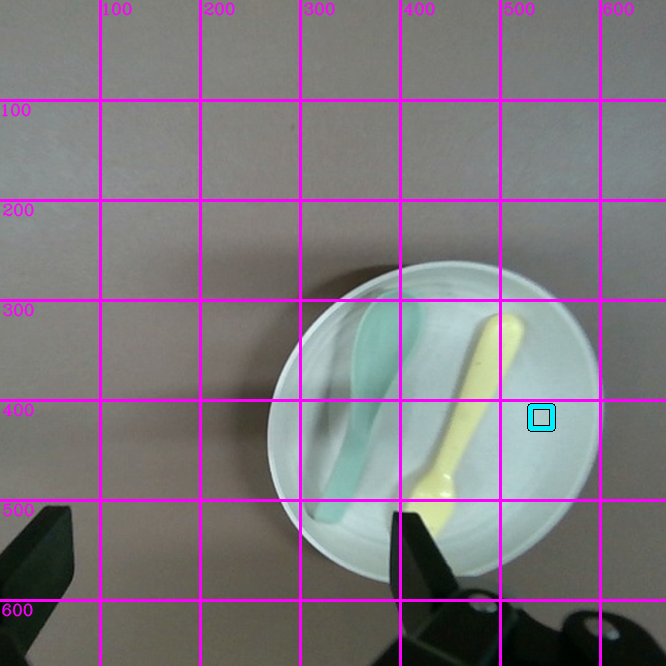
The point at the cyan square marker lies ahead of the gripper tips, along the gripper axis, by 6.9 in.
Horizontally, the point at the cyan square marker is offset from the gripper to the right.
